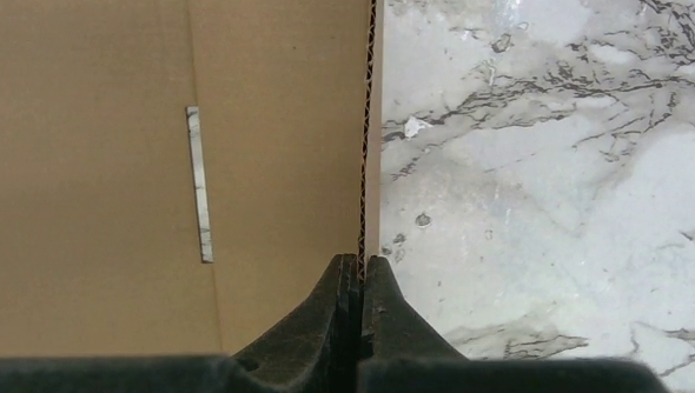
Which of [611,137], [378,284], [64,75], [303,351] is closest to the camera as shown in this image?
[303,351]

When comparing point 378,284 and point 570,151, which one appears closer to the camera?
point 378,284

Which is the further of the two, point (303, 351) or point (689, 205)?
point (689, 205)

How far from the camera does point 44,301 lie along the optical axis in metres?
0.199

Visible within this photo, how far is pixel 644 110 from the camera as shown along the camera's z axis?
0.193 metres

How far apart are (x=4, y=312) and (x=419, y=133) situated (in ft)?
0.560

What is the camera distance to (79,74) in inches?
6.92

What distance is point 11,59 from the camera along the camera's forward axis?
0.568 ft

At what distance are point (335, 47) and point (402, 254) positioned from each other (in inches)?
3.31

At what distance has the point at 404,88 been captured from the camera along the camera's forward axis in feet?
0.607

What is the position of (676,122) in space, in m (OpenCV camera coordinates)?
(0.133, -0.030, 0.196)

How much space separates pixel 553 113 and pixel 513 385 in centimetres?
18.0

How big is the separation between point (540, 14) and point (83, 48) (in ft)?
0.515

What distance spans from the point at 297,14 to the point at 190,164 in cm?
6.5

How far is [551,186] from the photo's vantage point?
0.201m

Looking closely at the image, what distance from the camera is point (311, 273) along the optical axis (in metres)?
0.202

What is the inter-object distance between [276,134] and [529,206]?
0.341 ft

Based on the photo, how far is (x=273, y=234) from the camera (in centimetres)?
19.7

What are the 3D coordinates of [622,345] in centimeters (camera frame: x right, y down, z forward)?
(12.8, 6.9, 22.7)

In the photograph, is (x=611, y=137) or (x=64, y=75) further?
(x=611, y=137)

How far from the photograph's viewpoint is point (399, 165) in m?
0.194

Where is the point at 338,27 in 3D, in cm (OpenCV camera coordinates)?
(-0.3, -5.8, 17.6)

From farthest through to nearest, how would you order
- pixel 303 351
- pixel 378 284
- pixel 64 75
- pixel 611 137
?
1. pixel 611 137
2. pixel 64 75
3. pixel 378 284
4. pixel 303 351
